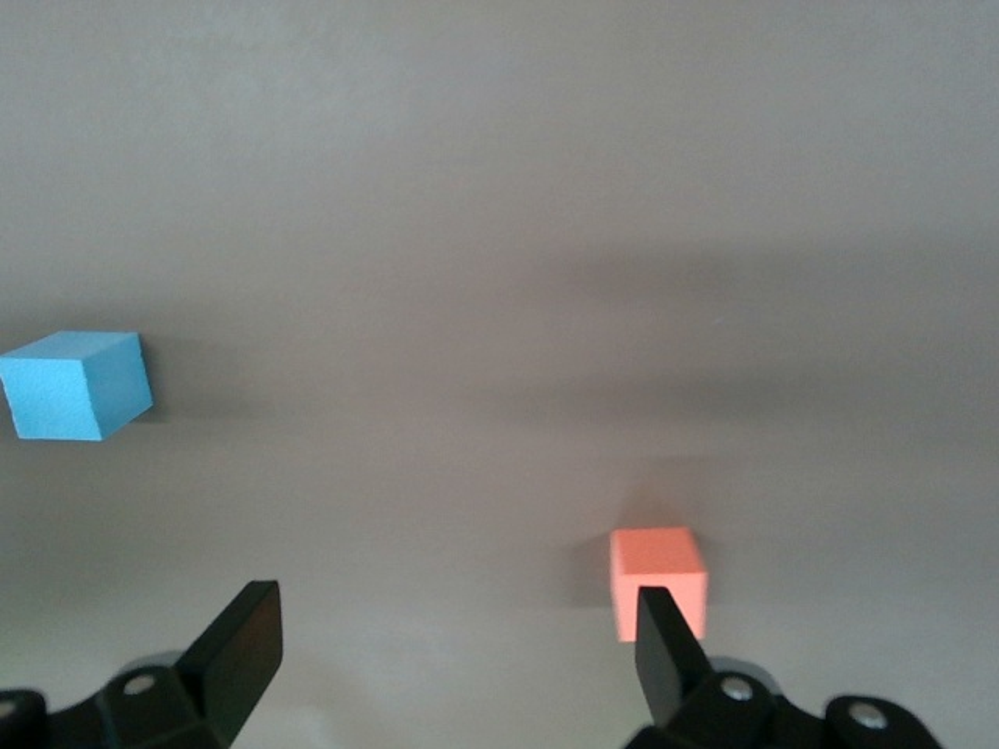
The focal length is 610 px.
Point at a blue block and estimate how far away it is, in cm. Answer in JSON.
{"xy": [78, 386], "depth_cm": 39.4}
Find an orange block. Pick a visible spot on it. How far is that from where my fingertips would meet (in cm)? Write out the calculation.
Where the fingertips would meet: pixel (463, 596), depth ≈ 16.4 cm
Orange block: pixel (650, 557), depth ≈ 46.2 cm
Forward = object depth − fingertip depth = 46.2 − 16.4 = 29.8 cm
Right of the fingertips ≈ 12.3 cm
Down from the fingertips ≈ 7.9 cm
Total distance = √(forward² + right² + down²) = √(29.8² + 12.3² + 7.9²) = 33.2 cm
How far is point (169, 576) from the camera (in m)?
0.53
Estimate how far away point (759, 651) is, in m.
0.53
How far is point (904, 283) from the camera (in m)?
0.41
